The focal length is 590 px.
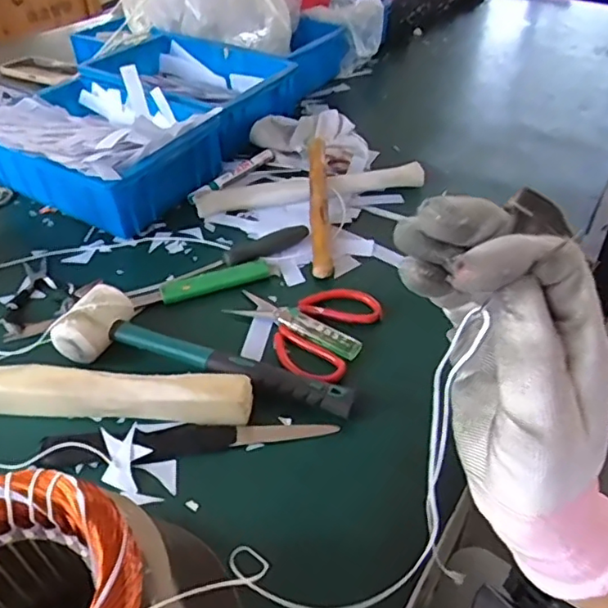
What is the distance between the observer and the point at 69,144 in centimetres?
69.0

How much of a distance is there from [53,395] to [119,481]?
3.67 inches

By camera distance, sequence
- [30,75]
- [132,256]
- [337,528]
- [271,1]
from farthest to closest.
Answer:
[30,75]
[271,1]
[132,256]
[337,528]

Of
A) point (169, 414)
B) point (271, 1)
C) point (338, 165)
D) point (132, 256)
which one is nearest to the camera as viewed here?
point (169, 414)

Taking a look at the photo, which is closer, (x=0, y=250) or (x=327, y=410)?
(x=327, y=410)

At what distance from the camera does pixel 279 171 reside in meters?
0.811

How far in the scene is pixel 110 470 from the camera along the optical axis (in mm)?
475

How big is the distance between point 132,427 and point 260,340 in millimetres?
144

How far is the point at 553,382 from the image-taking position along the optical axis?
20.2cm

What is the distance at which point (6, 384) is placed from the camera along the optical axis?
50.4 cm

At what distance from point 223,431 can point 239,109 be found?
0.492m

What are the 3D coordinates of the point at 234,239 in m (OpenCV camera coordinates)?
(-0.082, -0.077, 0.709)

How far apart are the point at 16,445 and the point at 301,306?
28.2 cm

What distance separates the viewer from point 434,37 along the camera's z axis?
124.2 cm

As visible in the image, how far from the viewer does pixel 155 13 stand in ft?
3.229

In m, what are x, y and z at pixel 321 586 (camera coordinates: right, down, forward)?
(0.013, 0.204, 0.426)

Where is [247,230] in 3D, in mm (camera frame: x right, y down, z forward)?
(-68, -89, 723)

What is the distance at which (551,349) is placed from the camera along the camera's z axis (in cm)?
20.2

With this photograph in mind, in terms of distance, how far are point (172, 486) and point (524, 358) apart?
0.344 m

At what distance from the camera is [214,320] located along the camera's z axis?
0.610 metres

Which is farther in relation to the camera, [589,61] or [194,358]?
[589,61]

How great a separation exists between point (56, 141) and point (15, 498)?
0.491 metres

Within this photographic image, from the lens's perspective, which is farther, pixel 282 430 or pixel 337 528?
pixel 282 430
